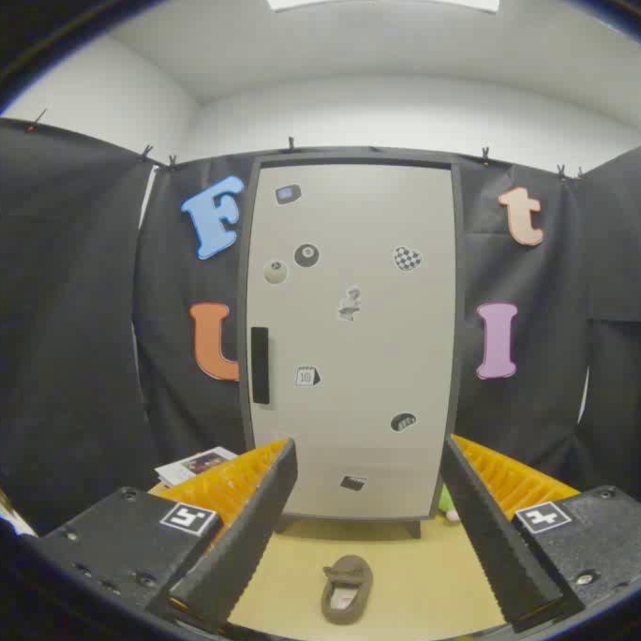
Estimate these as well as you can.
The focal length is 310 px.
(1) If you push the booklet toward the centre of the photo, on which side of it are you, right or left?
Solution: Left
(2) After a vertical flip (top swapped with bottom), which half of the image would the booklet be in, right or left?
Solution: Left
